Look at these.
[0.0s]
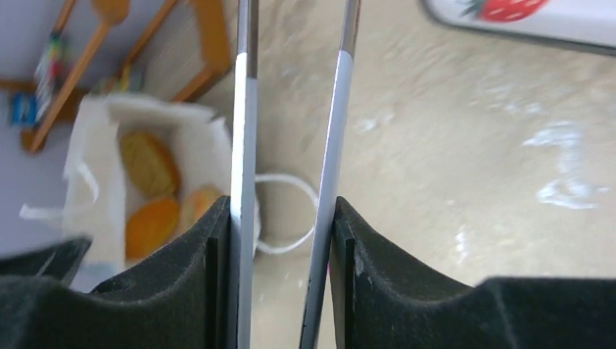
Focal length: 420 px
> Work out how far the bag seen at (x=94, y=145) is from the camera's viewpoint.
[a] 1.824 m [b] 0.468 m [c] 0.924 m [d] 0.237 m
[b] 0.468 m
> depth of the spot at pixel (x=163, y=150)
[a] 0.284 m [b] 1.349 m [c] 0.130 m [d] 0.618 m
[d] 0.618 m
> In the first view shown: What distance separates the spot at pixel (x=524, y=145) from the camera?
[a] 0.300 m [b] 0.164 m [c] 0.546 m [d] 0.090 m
[a] 0.300 m
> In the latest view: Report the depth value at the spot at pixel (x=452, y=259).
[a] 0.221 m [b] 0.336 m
[b] 0.336 m
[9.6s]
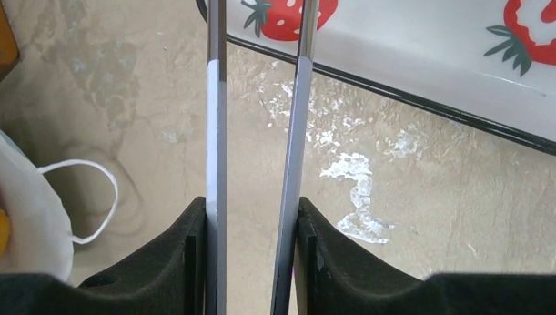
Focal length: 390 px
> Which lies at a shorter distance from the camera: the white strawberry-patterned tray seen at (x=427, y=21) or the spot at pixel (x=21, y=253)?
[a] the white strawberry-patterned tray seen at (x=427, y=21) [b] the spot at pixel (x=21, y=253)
[a] the white strawberry-patterned tray seen at (x=427, y=21)
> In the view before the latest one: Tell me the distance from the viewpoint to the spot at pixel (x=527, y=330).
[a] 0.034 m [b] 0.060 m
[a] 0.034 m
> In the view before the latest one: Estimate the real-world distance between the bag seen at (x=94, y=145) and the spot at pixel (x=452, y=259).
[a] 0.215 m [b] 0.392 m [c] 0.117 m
[b] 0.392 m
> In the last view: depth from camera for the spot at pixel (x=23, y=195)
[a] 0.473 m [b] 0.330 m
[a] 0.473 m
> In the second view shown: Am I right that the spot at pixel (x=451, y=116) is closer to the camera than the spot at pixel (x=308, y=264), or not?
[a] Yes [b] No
[b] No
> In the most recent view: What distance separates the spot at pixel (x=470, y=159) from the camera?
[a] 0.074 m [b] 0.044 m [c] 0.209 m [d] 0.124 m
[c] 0.209 m
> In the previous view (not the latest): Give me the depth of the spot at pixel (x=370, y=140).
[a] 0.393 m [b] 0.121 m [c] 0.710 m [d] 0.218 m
[a] 0.393 m
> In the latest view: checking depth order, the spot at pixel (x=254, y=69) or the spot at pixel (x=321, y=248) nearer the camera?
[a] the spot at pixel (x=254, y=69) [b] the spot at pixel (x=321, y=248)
[b] the spot at pixel (x=321, y=248)
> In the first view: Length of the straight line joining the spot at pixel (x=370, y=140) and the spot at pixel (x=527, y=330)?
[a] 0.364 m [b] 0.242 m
[a] 0.364 m
